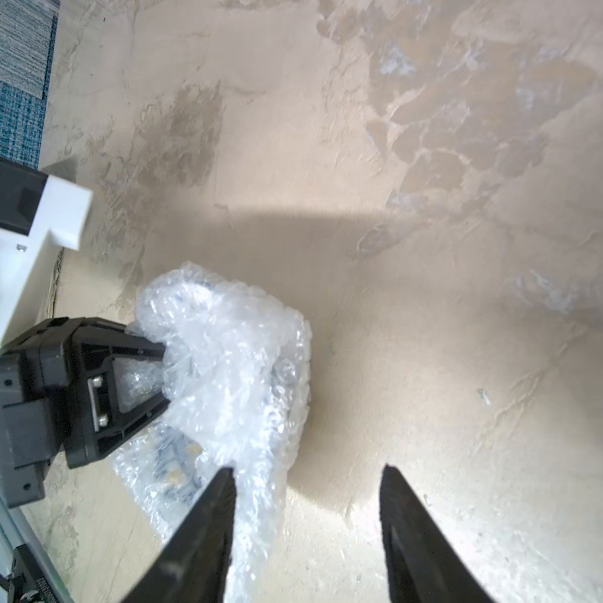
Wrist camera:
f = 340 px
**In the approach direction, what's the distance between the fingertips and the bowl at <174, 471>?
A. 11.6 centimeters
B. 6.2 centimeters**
B

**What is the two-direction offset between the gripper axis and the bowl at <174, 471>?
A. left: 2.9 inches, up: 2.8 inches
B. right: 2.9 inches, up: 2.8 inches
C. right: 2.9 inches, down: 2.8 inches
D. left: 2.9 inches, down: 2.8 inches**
D

